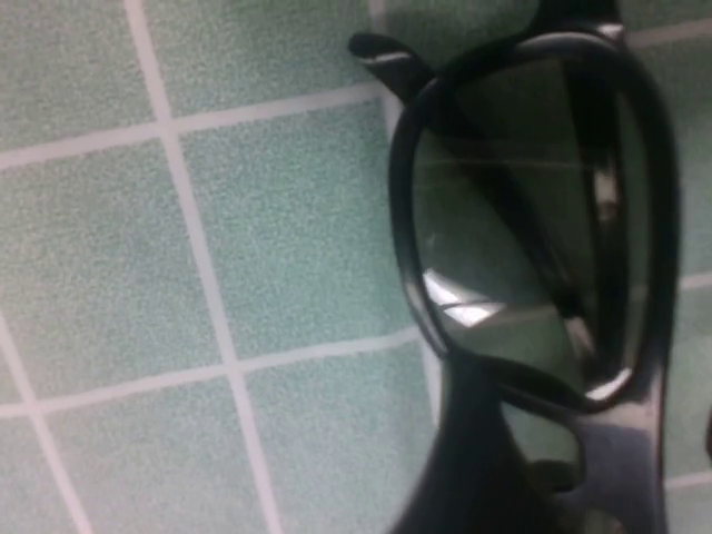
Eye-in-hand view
**What's the range from the camera to pixel (125, 159)? No need to be exact.**
5 inches

**Say the depth of pixel (196, 450). No need to be exact.**
5 inches

**How far away does pixel (115, 442) sit from the point where this was shot? No need to be exact.**
5 inches

**How far off is pixel (553, 334) from whoever took this picture? No need to be exact.**
5 inches

**What's the depth of pixel (424, 65) in this frame? No need to be exact.**
5 inches

